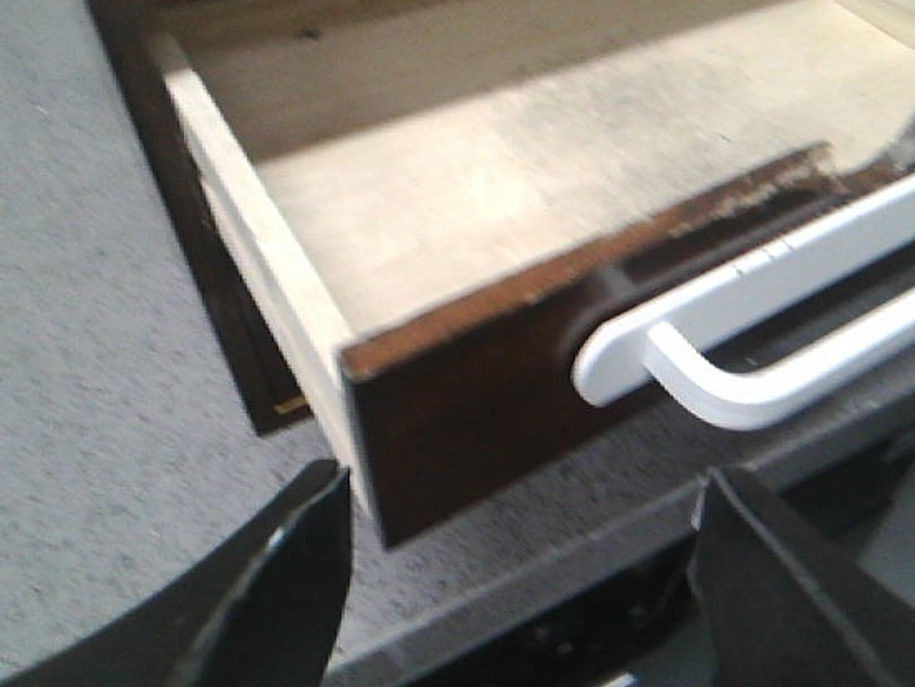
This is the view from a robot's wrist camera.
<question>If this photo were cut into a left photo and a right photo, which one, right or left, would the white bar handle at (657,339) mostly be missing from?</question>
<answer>left</answer>
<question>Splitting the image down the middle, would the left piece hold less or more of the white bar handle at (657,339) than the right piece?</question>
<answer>less</answer>
